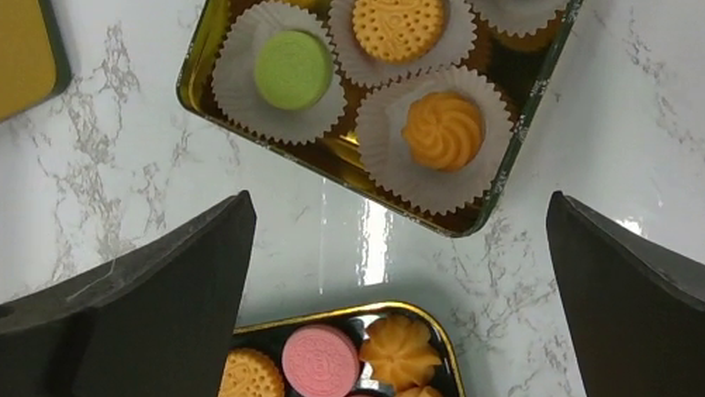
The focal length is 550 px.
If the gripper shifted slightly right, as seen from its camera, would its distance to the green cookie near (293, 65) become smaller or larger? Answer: larger
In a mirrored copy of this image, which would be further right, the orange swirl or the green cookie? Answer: the green cookie
